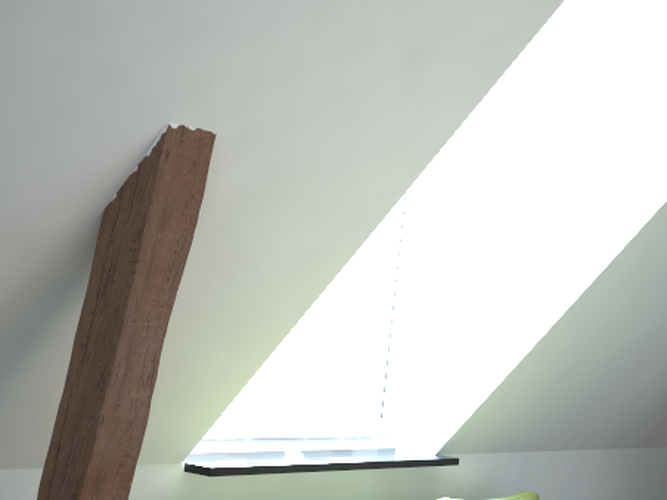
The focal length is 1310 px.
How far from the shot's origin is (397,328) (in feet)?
17.9

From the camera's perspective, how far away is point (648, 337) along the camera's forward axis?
577cm

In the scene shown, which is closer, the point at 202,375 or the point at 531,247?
the point at 202,375

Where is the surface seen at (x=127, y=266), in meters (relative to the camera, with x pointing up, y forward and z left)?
(-0.04, 3.12, 0.47)

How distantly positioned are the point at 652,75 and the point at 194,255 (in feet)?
7.38

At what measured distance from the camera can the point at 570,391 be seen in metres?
5.72

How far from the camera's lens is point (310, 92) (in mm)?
3281

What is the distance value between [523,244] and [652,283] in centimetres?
61

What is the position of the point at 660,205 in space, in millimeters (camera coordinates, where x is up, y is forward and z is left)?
(169, 4865, -1238)

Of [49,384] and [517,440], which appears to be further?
[517,440]

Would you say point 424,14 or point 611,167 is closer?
point 424,14

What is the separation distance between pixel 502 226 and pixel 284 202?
1.93 metres

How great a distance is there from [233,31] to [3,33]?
535 millimetres

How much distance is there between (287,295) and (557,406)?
7.38 ft

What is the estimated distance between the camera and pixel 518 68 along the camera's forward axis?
5.34m

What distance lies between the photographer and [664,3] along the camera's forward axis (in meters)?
4.15

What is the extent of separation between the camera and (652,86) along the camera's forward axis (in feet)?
16.2

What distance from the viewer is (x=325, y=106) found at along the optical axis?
11.0 ft

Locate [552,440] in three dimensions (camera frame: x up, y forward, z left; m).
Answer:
(-0.89, 6.04, -1.02)

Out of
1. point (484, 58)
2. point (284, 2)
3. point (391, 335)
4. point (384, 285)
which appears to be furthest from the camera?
point (384, 285)

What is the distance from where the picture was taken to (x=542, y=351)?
5233 mm

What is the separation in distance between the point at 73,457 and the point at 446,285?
100 inches

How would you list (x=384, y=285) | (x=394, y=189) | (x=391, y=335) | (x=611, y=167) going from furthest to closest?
(x=384, y=285) > (x=391, y=335) > (x=611, y=167) > (x=394, y=189)
